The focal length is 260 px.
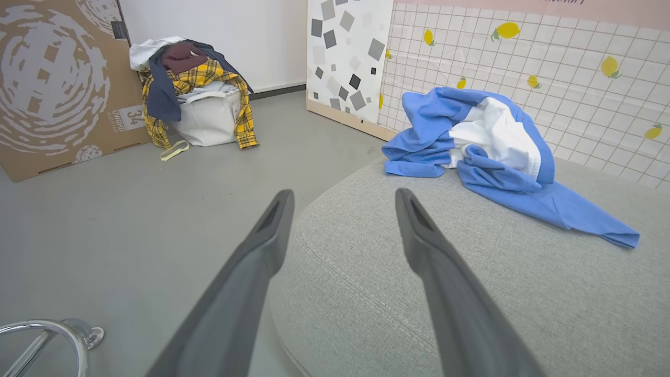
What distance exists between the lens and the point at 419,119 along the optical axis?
0.398 metres

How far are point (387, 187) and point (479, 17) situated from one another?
0.879 metres

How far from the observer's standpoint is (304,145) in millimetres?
1297

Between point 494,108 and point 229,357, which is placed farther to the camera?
point 494,108

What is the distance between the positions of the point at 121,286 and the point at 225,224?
0.296m

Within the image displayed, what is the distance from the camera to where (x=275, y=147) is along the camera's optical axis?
1265mm

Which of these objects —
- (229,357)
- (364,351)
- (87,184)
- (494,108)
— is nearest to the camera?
(229,357)

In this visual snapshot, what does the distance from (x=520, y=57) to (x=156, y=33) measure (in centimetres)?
153.0

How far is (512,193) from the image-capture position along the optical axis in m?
0.342

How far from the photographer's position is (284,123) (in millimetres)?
1510

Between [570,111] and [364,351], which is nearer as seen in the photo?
[364,351]

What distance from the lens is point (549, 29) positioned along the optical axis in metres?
0.773

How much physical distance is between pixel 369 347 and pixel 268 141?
1186mm

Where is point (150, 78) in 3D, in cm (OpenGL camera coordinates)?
(-73.3, 40.0, -99.8)

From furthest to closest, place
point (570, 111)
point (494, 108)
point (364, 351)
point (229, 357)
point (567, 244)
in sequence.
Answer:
1. point (570, 111)
2. point (494, 108)
3. point (567, 244)
4. point (364, 351)
5. point (229, 357)

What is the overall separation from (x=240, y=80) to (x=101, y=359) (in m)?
1.059

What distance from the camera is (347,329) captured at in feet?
0.830

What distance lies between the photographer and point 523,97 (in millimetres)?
886

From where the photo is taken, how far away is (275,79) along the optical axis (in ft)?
6.111

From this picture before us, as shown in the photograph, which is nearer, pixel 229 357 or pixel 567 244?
pixel 229 357

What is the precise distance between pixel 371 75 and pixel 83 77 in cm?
119.2

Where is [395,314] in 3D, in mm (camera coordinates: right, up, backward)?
(59, -129, -242)

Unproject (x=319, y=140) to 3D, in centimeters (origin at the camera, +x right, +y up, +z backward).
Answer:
(-7.8, 20.4, -134.5)
